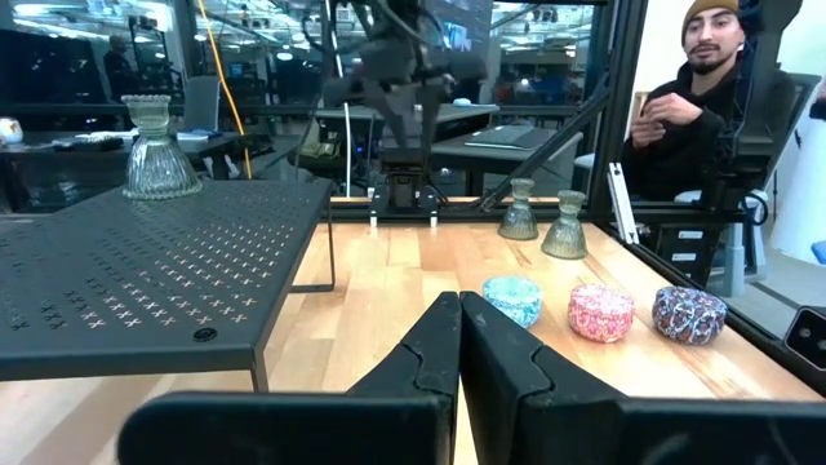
### If the pink holder located at (600,305) had to go to where the blue holder located at (511,292) is, what would the move be in the camera's left/right, up/down and forward/back directions? In cm, please. Count right and down and forward as positive.
-8.5, -1.0, +2.0

### Should the gripper translate right or left in the image frame to increase separation from the purple holder located at (687,311)?
left

